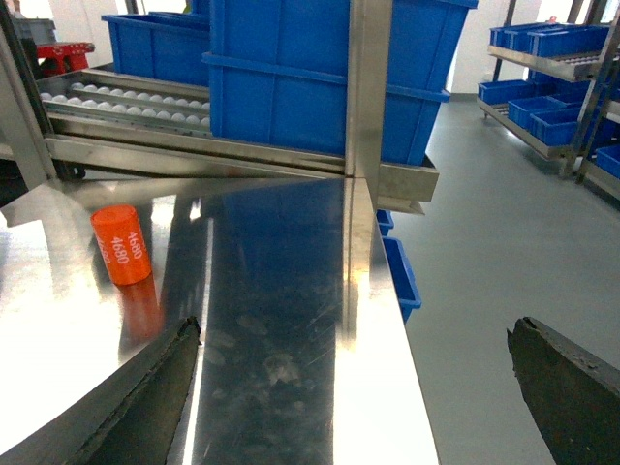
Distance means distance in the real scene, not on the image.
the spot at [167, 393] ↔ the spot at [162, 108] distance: 1.11 meters
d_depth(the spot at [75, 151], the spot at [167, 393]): 0.65 meters
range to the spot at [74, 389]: 0.33 meters
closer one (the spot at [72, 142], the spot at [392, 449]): the spot at [392, 449]
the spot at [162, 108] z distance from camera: 1.05 meters
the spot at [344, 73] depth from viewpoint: 0.73 meters
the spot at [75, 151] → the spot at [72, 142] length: 0.02 meters
